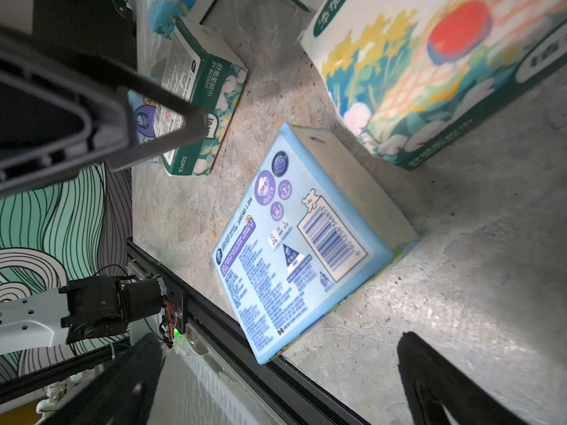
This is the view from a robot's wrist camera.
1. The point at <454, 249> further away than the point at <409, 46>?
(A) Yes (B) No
A
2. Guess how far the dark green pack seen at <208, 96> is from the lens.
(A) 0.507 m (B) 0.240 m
B
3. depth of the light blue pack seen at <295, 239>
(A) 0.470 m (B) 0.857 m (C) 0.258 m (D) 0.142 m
D
